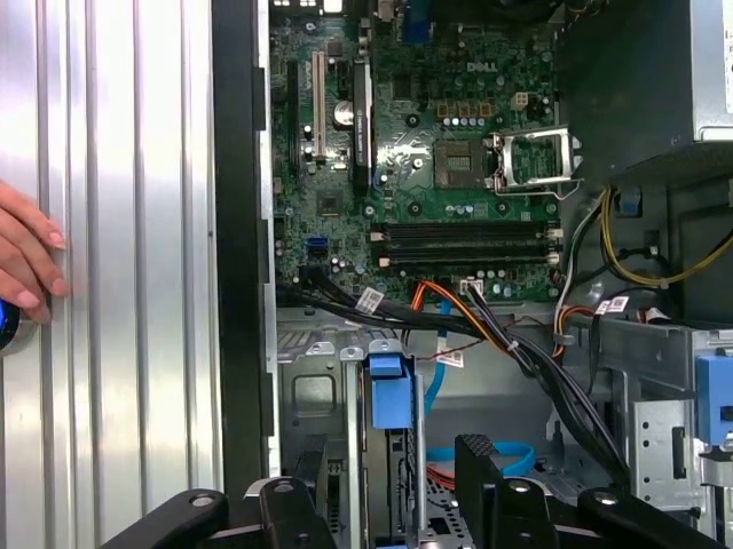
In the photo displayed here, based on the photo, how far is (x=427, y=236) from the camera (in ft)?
1.24

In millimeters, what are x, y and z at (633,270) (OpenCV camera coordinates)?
(240, -8, 400)

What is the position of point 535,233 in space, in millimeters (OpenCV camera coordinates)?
(145, -38, 382)

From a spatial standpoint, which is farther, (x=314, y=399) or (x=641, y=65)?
(x=314, y=399)

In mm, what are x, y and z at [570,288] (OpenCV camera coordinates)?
(176, 8, 384)

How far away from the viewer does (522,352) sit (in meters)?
0.33

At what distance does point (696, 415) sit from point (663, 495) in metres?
0.05

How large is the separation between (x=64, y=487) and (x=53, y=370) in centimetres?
10.1

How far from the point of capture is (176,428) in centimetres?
38.9

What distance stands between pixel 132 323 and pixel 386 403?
0.847 feet

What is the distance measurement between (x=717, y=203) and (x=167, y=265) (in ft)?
1.49

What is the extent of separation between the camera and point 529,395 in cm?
40.5

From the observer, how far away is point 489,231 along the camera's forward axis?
14.98 inches

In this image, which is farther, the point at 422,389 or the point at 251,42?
the point at 422,389

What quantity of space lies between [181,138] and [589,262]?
14.65 inches

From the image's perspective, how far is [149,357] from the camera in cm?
38.8

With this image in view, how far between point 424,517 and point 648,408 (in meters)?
0.14

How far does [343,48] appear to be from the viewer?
376mm

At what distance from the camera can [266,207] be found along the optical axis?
0.744 ft

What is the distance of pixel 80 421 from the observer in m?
0.38

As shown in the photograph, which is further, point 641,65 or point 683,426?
point 641,65

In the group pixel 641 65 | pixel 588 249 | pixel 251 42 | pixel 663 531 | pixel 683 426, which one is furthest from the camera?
pixel 588 249

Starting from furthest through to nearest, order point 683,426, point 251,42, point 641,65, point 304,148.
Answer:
point 304,148 → point 641,65 → point 683,426 → point 251,42
